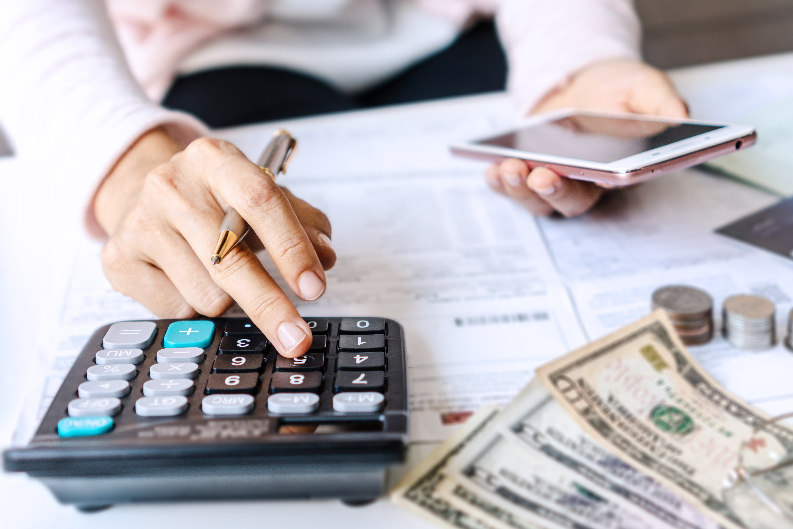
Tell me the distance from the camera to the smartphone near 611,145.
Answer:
17.0 inches
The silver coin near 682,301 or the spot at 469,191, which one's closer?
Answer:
The silver coin near 682,301
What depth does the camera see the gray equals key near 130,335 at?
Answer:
14.2 inches
